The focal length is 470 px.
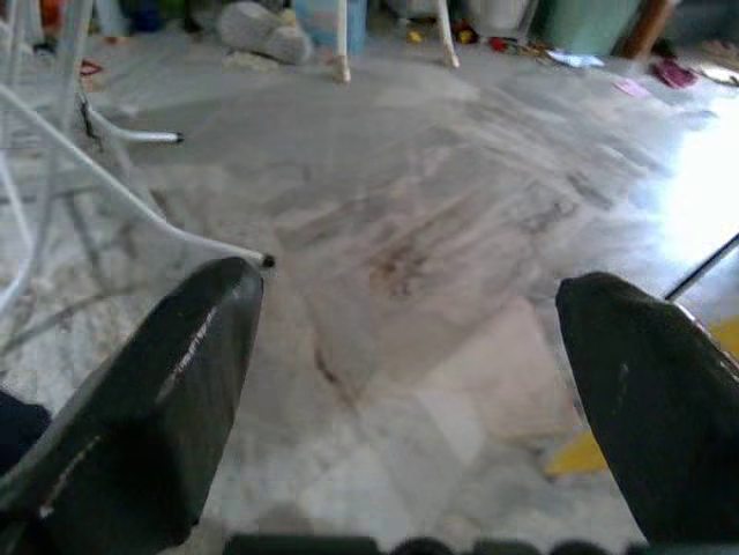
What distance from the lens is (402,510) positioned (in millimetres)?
756

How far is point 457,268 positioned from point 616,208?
61.8 centimetres

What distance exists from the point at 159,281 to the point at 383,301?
472mm

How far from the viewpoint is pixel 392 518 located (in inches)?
29.39

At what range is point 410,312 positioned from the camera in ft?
3.32

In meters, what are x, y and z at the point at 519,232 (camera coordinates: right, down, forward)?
(0.396, -0.100, 1.251)

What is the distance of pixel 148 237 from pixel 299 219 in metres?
0.34

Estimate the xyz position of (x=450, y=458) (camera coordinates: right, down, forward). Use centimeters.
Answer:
(14.2, 33.3, 82.5)

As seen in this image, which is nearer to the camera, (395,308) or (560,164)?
(395,308)

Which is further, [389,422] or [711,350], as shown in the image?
[389,422]

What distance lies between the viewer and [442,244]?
117.2 centimetres

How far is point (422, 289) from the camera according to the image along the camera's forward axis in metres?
1.06

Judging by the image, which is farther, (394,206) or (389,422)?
(394,206)

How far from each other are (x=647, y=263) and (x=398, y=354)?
0.78 m

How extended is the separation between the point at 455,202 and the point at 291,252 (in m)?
0.49

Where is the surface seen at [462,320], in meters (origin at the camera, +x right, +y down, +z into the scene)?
(0.200, 0.110, 1.019)

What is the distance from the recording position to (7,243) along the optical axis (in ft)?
3.19

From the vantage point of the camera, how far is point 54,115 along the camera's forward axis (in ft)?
2.30

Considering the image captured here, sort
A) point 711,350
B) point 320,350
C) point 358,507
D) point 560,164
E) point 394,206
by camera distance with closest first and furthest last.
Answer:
point 711,350 < point 358,507 < point 320,350 < point 394,206 < point 560,164

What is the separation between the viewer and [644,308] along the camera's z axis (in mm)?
76

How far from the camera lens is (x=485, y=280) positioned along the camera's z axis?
1.11m

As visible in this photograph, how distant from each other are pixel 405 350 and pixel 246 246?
0.43m

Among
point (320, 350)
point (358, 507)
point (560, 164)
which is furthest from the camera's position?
point (560, 164)
